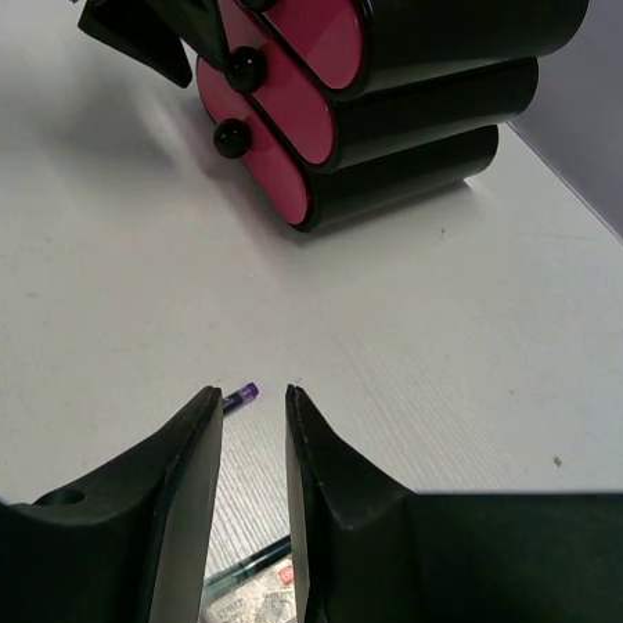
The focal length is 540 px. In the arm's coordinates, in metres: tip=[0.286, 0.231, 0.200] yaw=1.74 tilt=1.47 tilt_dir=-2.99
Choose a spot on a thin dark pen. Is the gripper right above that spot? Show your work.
Thin dark pen: at (248, 565)
Spot straight below the gripper: (201, 549)
Error right in the picture ≈ 0.026 m
Error up in the picture ≈ -0.008 m
Picture right, in the arm's axes = (cos(yaw), sin(yaw)) = (cos(1.74), sin(1.74)) = (-0.168, 0.986)
Picture up, in the arm's axes = (-sin(yaw), cos(yaw)) = (-0.986, -0.168)
Move = error right × picture right + error up × picture up = 0.026 × (-0.168, 0.986) + (-0.008) × (-0.986, -0.168) = (0.004, 0.027) m
New position = tip + move = (0.286, 0.231) + (0.004, 0.027) = (0.290, 0.258) m
Distance to move = √(0.004² + 0.027²) = 0.027 m
Lined up (within 0.02 m)? 0.027 ≥ 0.02, so no
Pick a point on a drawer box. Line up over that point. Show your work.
Drawer box: at (386, 83)
Spot straight below the gripper: (201, 549)
Error right in the picture ≈ 0.079 m
Error up in the picture ≈ 0.238 m
Picture right, in the arm's axes = (cos(yaw), sin(yaw)) = (cos(1.74), sin(1.74)) = (-0.168, 0.986)
Picture up, in the arm's axes = (-sin(yaw), cos(yaw)) = (-0.986, -0.168)
Move = error right × picture right + error up × picture up = 0.079 × (-0.168, 0.986) + 0.238 × (-0.986, -0.168) = (-0.248, 0.038) m
New position = tip + move = (0.286, 0.231) + (-0.248, 0.038) = (0.038, 0.269) m
Distance to move = √((-0.248)² + 0.038²) = 0.251 m
Lined up to begin with (within 0.02 m)? 0.251 ≥ 0.02, so no
